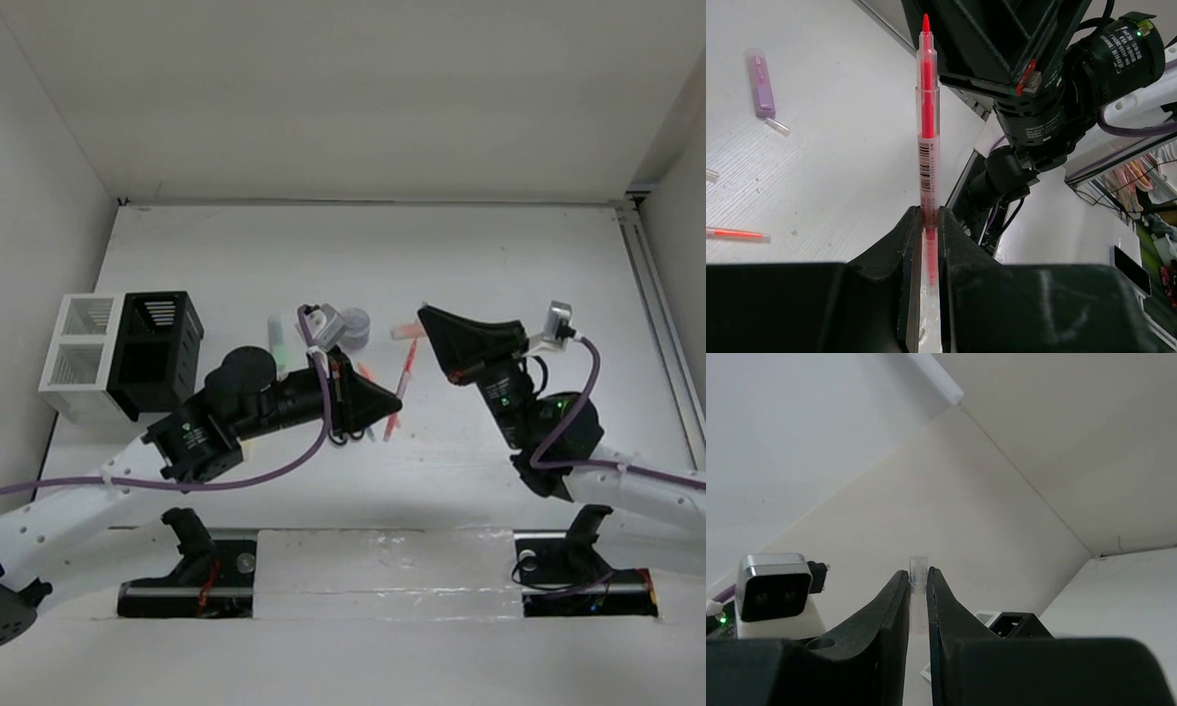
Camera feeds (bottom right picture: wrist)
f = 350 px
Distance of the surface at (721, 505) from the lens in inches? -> 29.2 inches
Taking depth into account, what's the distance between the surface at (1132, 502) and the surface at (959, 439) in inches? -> 17.6 inches
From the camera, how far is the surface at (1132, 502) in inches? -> 29.2 inches
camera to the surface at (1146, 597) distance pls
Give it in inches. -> 24.6 inches
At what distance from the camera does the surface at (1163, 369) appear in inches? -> 21.0 inches
